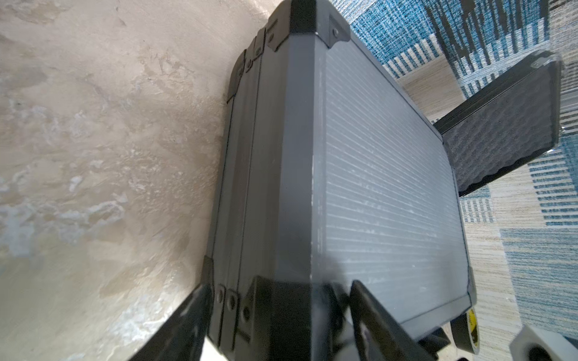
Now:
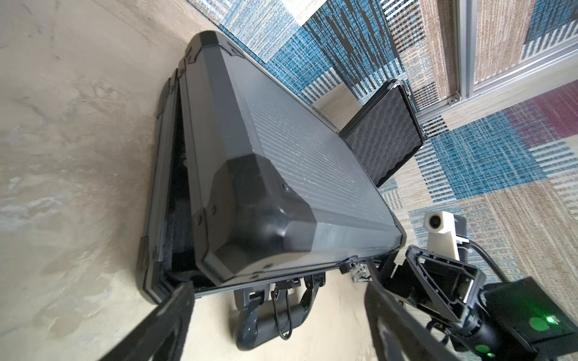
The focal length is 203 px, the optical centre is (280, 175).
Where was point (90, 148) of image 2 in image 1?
[155, 139]
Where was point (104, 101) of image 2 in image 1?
[171, 79]
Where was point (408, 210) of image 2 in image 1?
[501, 227]
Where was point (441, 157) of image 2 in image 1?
[574, 166]
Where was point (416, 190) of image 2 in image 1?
[520, 204]
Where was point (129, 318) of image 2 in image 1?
hidden
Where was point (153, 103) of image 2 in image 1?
[223, 82]
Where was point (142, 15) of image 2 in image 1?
out of view
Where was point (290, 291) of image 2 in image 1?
hidden
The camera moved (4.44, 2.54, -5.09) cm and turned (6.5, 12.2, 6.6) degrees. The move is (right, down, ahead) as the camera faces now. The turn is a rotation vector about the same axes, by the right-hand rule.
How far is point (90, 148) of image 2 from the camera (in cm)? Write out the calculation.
Same point in image 1: (155, 139)
Lens distortion: small
With the camera's turn undone = (155, 139) rotated by (-6.5, -12.2, -6.6) degrees = (84, 178)
Parallax in y = 178 - 148 = 30 px
Pixels from centre = 178 - 175 = 3 px
Depth = (focal length · move down - pixels from centre · move ahead) / parallax = (203 · 2.54 - 3 · (-5.09)) / 30 = (515.62 - (-15.27)) / 30 = 530.89 / 30 = 17.7 cm
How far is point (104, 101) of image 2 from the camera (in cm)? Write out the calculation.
Same point in image 1: (171, 79)
Lens distortion: small, but non-square pixels can throw off triangulation
Depth ≈ 19.5 cm
